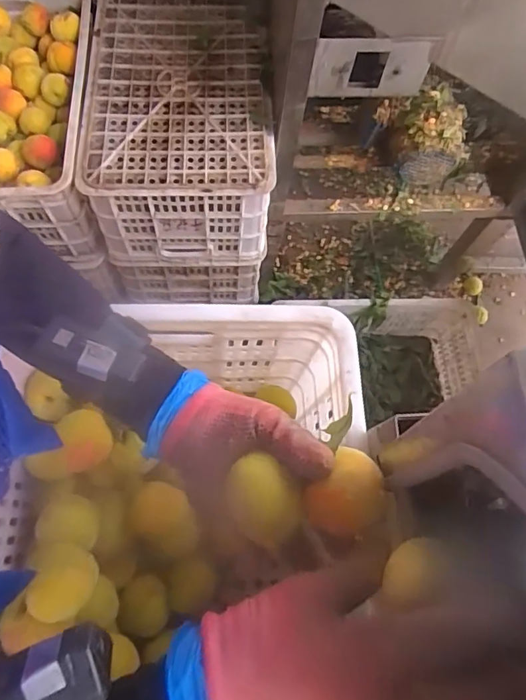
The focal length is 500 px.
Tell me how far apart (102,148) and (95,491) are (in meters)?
0.579

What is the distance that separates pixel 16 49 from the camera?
3.091ft

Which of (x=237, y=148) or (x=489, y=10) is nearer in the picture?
(x=489, y=10)

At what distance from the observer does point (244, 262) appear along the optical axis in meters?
1.076

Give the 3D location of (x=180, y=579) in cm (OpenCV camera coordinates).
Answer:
(-9.5, 25.3, 60.6)

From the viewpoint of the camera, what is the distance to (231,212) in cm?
89.1

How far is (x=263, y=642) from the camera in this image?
288 mm

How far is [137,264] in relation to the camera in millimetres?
1067

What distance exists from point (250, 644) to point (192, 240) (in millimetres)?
804

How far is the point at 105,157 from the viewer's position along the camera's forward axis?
841mm

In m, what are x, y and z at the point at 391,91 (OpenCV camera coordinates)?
(0.214, -0.438, 0.805)

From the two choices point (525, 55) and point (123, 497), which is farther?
point (525, 55)

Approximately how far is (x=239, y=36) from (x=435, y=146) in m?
0.459

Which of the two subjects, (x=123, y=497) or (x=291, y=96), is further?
(x=291, y=96)

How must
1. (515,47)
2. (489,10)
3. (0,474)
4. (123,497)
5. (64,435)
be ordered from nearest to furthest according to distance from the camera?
1. (0,474)
2. (64,435)
3. (123,497)
4. (489,10)
5. (515,47)

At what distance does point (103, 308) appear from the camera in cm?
38.0

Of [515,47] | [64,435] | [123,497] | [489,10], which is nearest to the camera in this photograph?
[64,435]

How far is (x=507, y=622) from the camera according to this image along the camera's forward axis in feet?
0.855

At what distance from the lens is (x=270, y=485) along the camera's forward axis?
1.123ft

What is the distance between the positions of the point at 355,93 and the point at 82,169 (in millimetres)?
487

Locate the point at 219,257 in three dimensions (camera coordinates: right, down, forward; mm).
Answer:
(-95, -202, 1054)

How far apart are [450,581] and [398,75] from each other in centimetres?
76.1

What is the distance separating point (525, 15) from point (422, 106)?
0.946 feet
